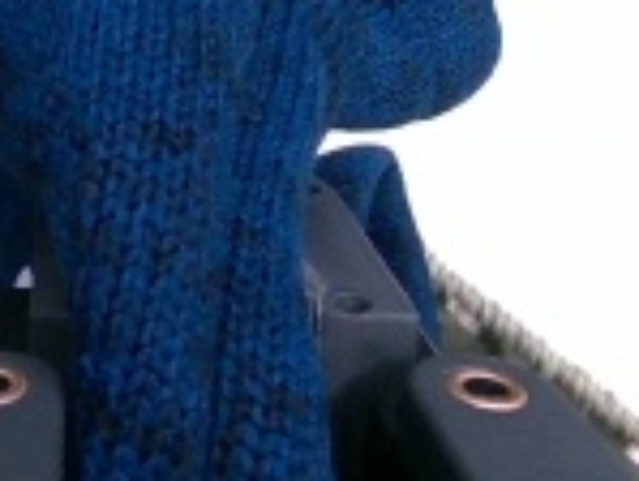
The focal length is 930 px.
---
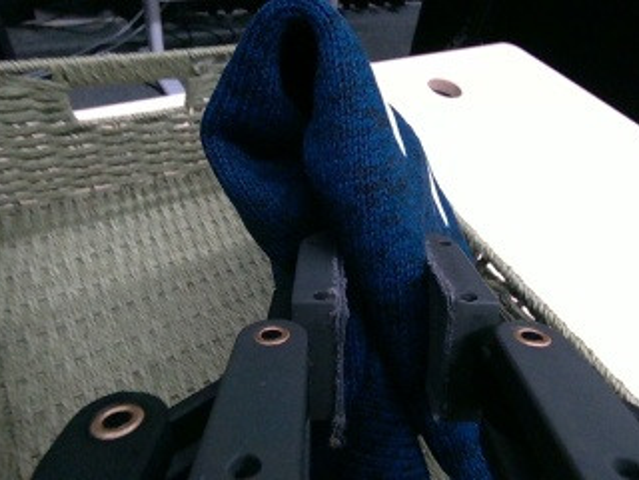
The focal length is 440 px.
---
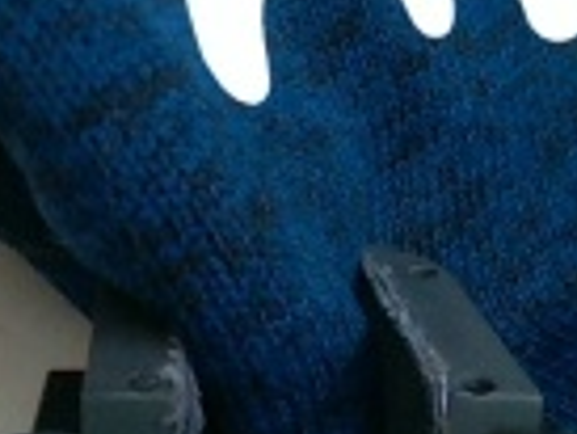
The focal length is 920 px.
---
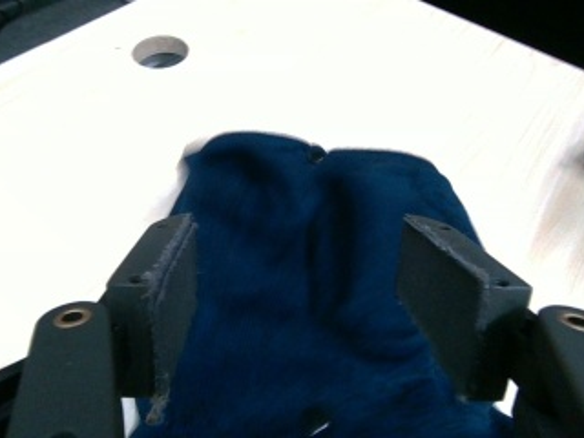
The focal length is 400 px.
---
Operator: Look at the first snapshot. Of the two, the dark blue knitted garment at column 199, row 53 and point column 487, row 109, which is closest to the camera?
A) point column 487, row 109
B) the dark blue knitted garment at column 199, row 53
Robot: B
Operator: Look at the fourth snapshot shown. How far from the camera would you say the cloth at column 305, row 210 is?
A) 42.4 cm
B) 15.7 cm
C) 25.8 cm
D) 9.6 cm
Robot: C
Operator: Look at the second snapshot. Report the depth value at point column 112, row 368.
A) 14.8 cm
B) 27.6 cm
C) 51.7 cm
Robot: B
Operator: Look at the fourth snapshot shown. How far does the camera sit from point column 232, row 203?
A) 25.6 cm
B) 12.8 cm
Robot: A
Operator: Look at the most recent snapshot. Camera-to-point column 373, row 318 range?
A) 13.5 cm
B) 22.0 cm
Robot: B
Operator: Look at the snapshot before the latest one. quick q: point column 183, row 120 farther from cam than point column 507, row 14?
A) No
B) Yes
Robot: A
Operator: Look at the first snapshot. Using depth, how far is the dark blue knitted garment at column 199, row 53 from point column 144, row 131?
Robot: 1.0 cm.
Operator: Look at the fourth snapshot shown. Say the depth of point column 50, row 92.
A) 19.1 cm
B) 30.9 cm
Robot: B
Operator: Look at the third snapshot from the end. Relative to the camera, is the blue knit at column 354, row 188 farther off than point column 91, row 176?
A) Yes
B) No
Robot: B
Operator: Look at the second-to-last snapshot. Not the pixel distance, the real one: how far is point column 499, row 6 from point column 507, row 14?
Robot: 0.2 cm.
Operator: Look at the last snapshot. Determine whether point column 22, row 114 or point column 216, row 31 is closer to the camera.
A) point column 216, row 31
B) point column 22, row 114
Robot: B
